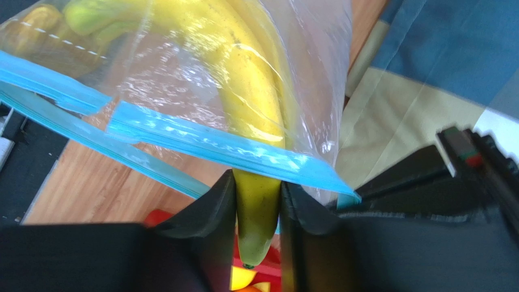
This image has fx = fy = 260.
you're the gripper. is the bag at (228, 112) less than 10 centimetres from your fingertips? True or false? true
